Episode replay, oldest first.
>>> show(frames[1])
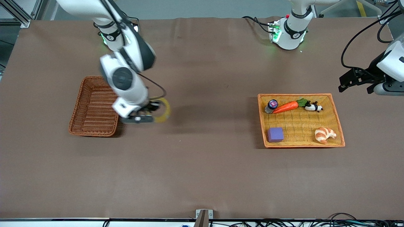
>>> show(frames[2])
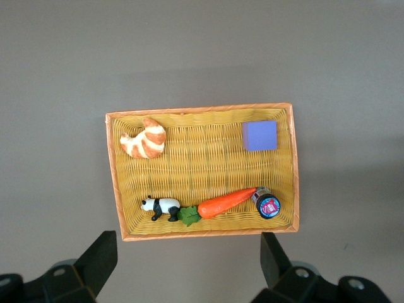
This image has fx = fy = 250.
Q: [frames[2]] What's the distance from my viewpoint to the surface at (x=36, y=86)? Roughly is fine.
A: 57 centimeters
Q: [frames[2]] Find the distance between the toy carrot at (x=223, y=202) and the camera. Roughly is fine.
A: 57 centimeters
